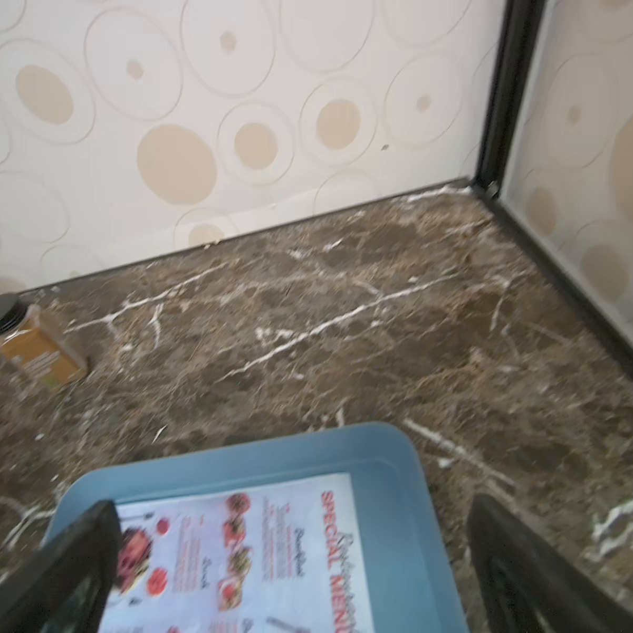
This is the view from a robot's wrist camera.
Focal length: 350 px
Prompt: In the direction the fingers point, how far is the blue-grey tray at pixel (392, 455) ahead of the jaws?
Response: Around 5 inches.

Prompt: Can you tell me how I should move the hand, sideways, vertically and forward or back, to get to the menus?
Response: 1 inch left, 7 inches down and 4 inches forward.

Prompt: How far from the tips of my gripper is the small spice jar?
Response: Around 14 inches.

Prompt: How much left-right adjustment before the fingers are lined up with the blue-grey tray?
Response: 3 inches right.

